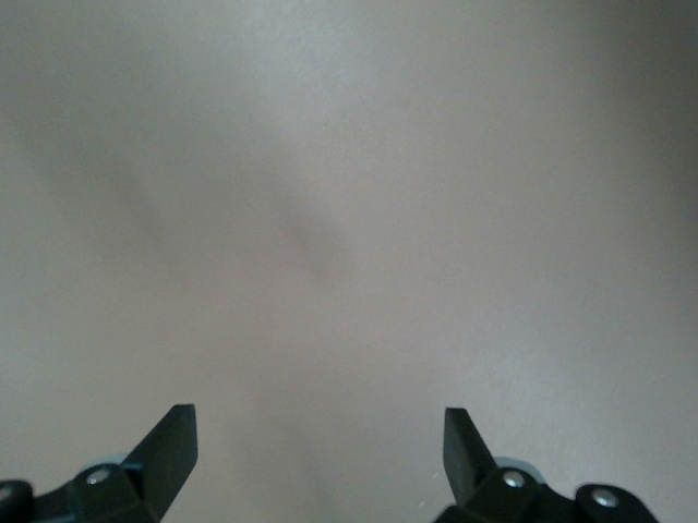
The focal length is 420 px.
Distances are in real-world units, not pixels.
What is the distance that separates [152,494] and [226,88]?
9.40 inches

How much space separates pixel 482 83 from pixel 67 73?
0.271m

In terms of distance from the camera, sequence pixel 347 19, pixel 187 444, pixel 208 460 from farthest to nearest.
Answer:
pixel 208 460 → pixel 347 19 → pixel 187 444

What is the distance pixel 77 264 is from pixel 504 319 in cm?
28.9

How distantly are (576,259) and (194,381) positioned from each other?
26.8 centimetres

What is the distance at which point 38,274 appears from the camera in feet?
0.932

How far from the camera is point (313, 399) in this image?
0.286 m

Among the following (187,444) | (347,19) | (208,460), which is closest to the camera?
(187,444)

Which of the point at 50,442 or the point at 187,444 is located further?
the point at 50,442

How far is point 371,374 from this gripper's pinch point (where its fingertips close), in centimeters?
12.3

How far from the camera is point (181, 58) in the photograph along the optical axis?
27.3 cm

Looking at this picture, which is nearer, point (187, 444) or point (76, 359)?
point (187, 444)

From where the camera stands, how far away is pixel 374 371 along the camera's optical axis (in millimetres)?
284

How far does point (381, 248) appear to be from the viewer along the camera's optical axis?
0.913 ft

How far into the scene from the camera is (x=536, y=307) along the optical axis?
279 mm

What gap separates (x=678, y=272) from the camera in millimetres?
275

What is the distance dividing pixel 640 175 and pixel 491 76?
11.7 centimetres

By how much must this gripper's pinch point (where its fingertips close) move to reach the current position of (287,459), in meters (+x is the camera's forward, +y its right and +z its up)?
(0.125, -0.033, -0.075)

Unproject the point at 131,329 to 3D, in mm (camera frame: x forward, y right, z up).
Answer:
(285, -150, -45)

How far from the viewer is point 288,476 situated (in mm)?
290

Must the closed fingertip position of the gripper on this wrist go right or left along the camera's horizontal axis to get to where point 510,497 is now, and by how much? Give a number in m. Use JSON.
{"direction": "right", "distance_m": 0.048}

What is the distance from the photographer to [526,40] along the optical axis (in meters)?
0.267

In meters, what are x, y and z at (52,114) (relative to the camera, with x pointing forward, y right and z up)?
(0.277, -0.198, 0.098)

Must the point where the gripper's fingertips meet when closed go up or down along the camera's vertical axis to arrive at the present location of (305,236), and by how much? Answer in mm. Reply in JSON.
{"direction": "up", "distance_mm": 77}

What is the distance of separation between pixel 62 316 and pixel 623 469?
39.7cm

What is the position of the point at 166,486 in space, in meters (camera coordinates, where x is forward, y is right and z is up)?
(0.126, -0.056, -0.067)

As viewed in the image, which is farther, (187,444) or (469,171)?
(469,171)
